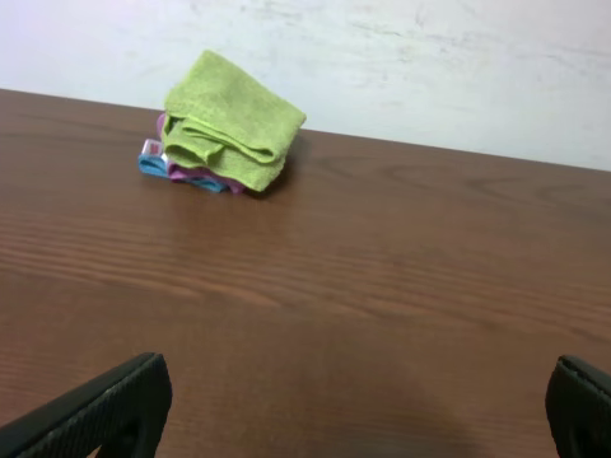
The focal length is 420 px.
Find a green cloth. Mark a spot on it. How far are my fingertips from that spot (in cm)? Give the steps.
Where the fingertips would meet: at (351, 375), depth ≈ 9.5 cm
Green cloth: at (232, 126), depth ≈ 40.6 cm
Forward = object depth - fingertip depth = 40.6 - 9.5 = 31.1 cm
Right of the fingertips ≈ -12.0 cm
Down from the fingertips ≈ -13.5 cm
Straight-line distance = √(forward² + right² + down²) = √(31.1² + (-12.0)² + (-13.5)²) = 36.0 cm
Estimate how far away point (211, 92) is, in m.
0.420
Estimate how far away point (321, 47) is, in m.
0.563
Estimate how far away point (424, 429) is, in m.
0.256
